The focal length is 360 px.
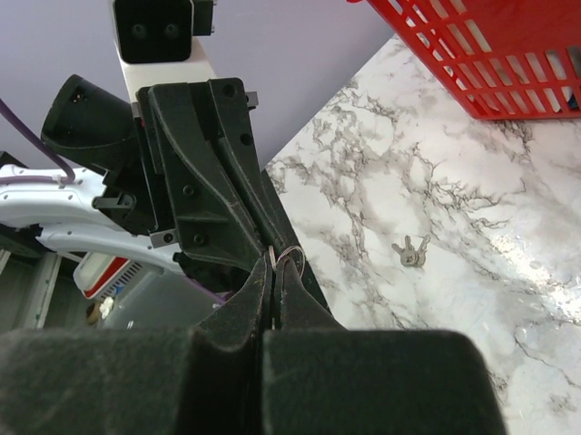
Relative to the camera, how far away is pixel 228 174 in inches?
7.74

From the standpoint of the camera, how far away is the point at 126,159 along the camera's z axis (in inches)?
10.68

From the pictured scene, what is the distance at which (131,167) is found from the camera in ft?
0.958

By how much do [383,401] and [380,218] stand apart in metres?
0.446

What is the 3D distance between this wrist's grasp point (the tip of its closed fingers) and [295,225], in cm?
42.3

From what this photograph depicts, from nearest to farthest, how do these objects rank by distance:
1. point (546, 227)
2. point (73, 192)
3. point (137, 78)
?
1. point (137, 78)
2. point (546, 227)
3. point (73, 192)

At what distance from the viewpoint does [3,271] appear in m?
2.384

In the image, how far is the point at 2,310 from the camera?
7.247 ft

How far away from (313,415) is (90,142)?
279mm

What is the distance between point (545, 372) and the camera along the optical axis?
0.917 feet

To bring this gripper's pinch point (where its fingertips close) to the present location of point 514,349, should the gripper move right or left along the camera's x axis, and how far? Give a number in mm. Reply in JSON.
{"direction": "right", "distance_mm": 195}

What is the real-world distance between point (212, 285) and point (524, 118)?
414 mm

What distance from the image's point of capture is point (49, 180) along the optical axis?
1.237 ft

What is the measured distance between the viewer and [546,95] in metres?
0.334

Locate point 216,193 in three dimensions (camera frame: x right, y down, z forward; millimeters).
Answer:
(-39, -13, 181)

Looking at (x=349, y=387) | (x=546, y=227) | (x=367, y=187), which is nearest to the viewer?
(x=349, y=387)

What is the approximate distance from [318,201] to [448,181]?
0.670 feet

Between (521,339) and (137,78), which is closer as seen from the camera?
(137,78)

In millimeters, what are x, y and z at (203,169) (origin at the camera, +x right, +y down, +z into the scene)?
(-47, -26, 186)

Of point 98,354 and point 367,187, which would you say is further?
point 367,187

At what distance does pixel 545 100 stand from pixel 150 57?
352 millimetres

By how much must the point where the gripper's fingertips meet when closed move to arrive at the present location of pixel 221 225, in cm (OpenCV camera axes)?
(-3.3, -1.6, 4.8)

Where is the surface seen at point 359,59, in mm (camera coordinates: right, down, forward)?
(124, -301, 666)

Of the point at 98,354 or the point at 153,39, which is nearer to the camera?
the point at 98,354

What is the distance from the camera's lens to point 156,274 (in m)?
0.826

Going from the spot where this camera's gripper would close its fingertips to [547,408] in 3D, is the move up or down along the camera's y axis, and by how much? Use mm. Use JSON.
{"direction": "down", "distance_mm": 125}

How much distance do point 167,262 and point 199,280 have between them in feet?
0.155
